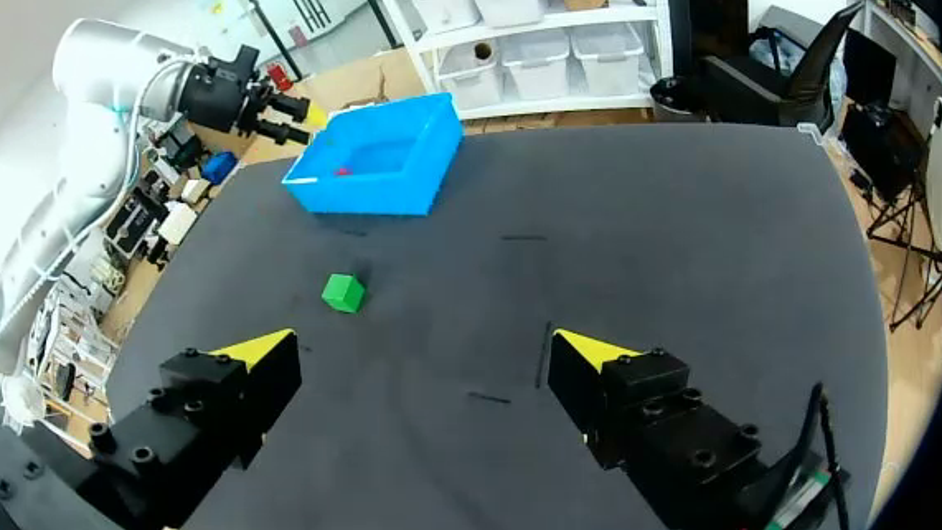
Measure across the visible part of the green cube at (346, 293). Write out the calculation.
True size ≈ 4.6 cm
Edges: (325, 283), (364, 302)
Apparent size = √((364 - 325)² + (302 - 283)²) = 43 px
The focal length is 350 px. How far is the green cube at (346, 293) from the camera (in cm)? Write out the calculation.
Depth = focal length · true size / apparent size = 350 · 4.6 / 43 = 37.4 cm
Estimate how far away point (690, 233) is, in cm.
26.2
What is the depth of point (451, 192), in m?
0.429
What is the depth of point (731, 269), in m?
0.220
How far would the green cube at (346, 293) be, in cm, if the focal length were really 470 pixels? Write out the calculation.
Depth = focal length · true size / apparent size = 470 · 4.6 / 43 = 50.3 cm
